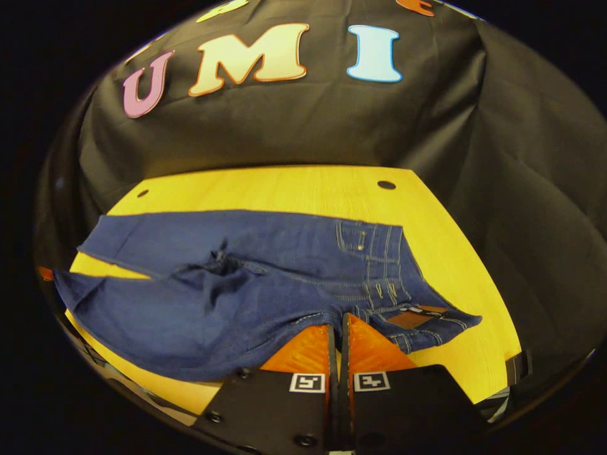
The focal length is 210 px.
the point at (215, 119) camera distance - 19.8 inches
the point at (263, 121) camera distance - 20.4 inches
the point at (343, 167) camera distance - 24.7 inches
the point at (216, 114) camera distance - 19.3 inches
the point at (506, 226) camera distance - 18.8 inches
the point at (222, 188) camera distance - 21.5 inches
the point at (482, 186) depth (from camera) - 22.1 inches
